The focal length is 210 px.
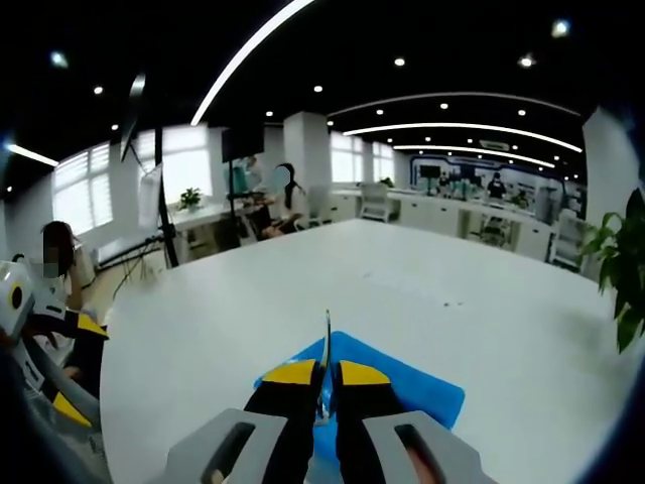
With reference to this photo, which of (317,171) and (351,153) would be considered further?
(351,153)

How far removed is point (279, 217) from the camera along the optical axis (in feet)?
7.93

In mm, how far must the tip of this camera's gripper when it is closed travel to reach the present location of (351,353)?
119

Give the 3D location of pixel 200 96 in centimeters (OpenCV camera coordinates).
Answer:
(-214.4, -278.6, 237.6)

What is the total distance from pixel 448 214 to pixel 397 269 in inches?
85.14

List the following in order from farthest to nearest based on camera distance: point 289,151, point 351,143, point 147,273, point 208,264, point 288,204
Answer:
point 351,143, point 289,151, point 288,204, point 208,264, point 147,273

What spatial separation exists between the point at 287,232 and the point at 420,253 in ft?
5.72

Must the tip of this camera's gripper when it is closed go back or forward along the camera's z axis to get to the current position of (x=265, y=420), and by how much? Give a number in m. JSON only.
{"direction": "back", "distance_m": 0.076}

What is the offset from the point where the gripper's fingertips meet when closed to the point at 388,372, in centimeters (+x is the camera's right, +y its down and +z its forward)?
(6.3, 6.0, 7.2)

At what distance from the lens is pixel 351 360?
0.23 metres

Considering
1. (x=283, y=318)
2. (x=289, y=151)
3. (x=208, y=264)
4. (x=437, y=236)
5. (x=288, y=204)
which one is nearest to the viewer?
(x=283, y=318)

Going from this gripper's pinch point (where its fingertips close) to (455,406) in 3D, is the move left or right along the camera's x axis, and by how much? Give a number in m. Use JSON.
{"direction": "right", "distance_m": 0.113}

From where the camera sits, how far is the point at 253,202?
2.31 meters

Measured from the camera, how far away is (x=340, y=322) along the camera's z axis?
0.34m

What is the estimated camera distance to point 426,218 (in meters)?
2.41

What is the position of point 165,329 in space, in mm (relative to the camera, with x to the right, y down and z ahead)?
(-299, 132, 303)

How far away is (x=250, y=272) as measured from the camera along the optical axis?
0.54 meters

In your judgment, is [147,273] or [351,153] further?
[351,153]

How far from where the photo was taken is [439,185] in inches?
187.26

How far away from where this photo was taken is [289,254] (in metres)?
0.66

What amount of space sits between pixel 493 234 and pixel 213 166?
5934 mm

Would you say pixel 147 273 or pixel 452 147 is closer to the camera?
pixel 147 273

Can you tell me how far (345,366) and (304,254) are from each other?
1.856 feet

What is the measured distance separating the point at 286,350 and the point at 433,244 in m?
0.66

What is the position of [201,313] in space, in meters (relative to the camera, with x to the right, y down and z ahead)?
(-0.245, 0.108, 0.362)

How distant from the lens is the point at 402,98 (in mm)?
2869

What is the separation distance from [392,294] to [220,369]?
341 mm
